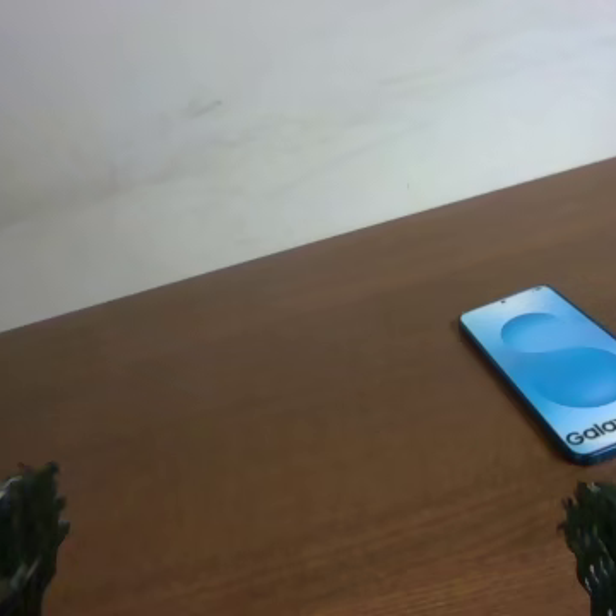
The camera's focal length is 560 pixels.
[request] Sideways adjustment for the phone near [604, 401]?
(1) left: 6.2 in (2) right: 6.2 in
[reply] 2
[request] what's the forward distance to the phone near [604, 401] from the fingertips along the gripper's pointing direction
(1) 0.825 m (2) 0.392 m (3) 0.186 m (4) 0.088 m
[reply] 3
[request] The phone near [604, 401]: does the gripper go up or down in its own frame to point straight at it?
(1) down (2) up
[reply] 1
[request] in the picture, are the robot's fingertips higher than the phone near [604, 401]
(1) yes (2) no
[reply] 2
